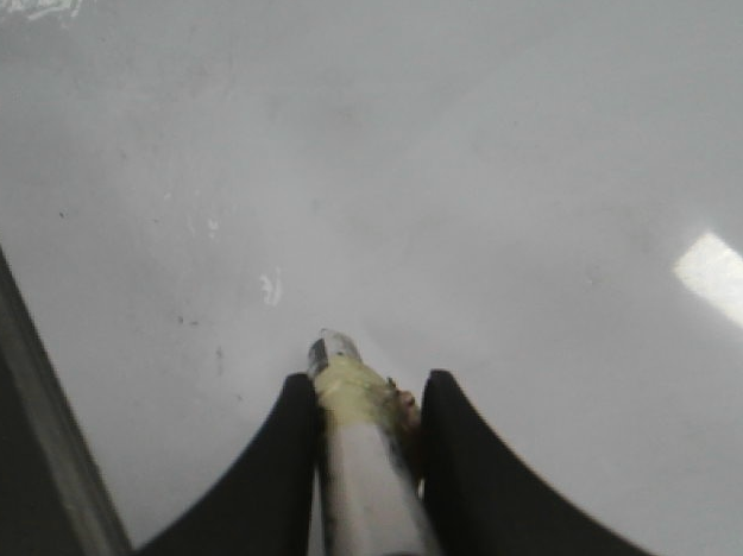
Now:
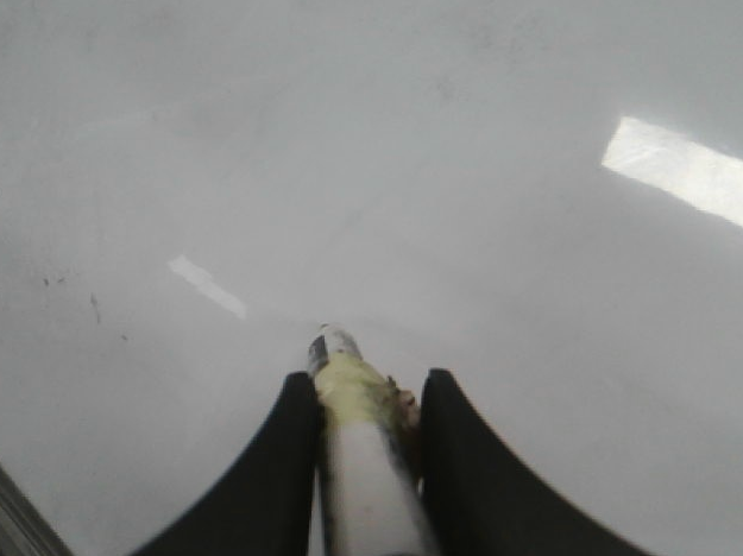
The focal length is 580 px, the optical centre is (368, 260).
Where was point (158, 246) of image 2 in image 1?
[289, 322]
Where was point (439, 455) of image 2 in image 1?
on the gripper
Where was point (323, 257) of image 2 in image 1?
hidden
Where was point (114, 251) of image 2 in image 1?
[249, 313]
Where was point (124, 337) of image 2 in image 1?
[237, 396]
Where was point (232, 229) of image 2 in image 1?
[359, 330]
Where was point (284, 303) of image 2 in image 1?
hidden
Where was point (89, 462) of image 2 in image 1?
[176, 500]
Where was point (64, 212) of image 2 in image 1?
[213, 261]
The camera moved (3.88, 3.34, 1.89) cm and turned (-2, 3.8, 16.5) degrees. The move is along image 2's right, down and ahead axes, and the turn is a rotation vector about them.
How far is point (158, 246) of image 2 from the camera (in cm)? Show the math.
Match in image 1: (289, 322)
Lens distortion: small
Without the rotation = (289, 322) rotated by (2, -3.8, -16.5) degrees = (269, 328)
Shift in x = 269 − 158 = 111 px
Pixels from centre = 269 − 368 = -99 px
Depth = (focal length × move right − pixels from centre × move ahead) ÷ shift = (580 × 3.88 − (-99) × 1.89) ÷ 111 = (2250.4 − (-187.11)) ÷ 111 = 2437.51 ÷ 111 = 22.0 cm
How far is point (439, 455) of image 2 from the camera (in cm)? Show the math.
Match in image 1: it moves with the camera, so can't triangulate
Depth ≈ 8.3 cm
